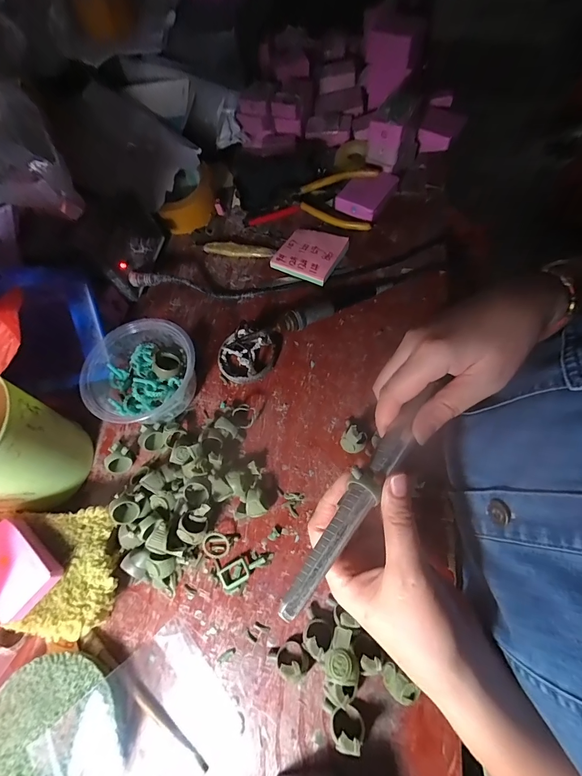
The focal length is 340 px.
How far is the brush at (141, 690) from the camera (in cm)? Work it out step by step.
Edges: (73, 741), (227, 741)
Physical span across the view ≈ 12.2 cm
Span in the image = 227 - 73 = 154 px
Depth = focal length · physical span / span in the image = 340 · 12.2 / 154 = 26.9 cm
